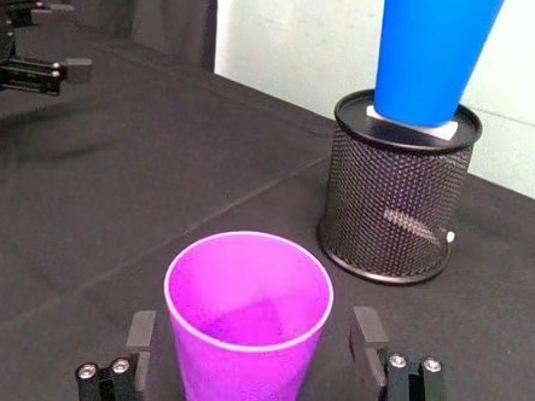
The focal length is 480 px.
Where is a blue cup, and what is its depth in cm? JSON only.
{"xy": [441, 11], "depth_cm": 23.3}
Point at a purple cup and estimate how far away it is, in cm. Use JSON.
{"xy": [248, 292], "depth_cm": 22.0}
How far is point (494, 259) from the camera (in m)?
0.32
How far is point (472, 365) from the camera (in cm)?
24.9
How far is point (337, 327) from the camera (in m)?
0.27
